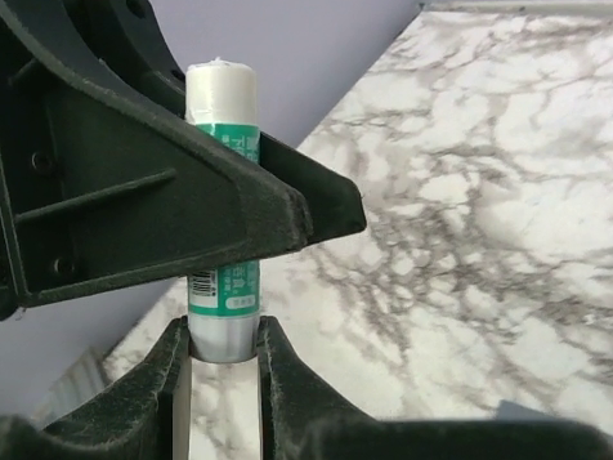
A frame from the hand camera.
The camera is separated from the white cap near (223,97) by 12 cm.
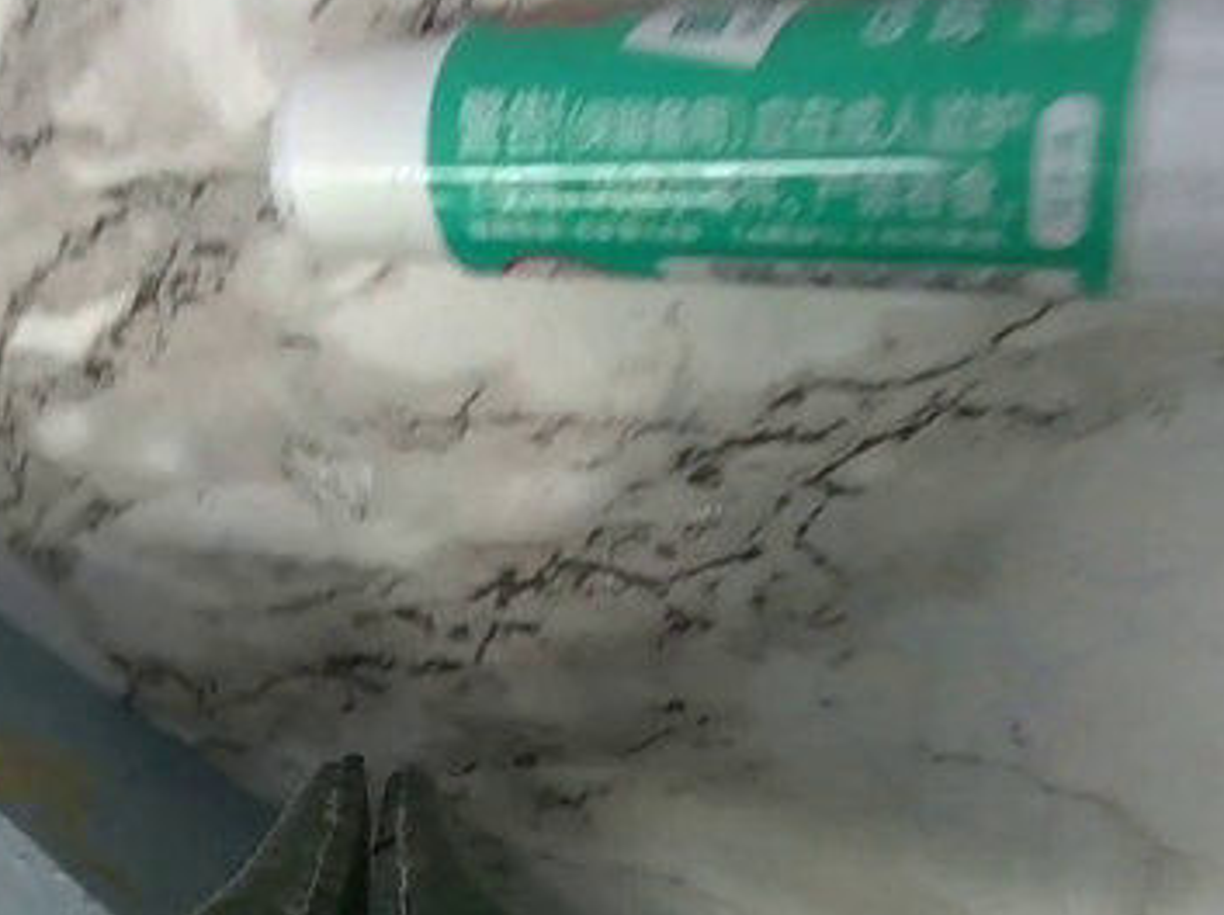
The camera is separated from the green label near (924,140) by 8 cm.
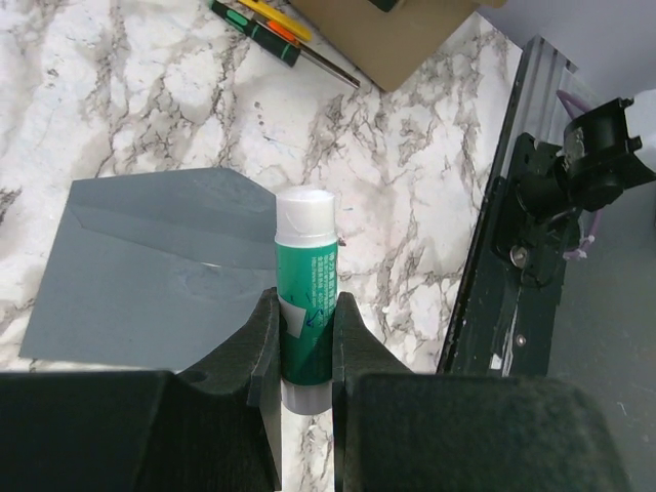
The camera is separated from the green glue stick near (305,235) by 12 cm.
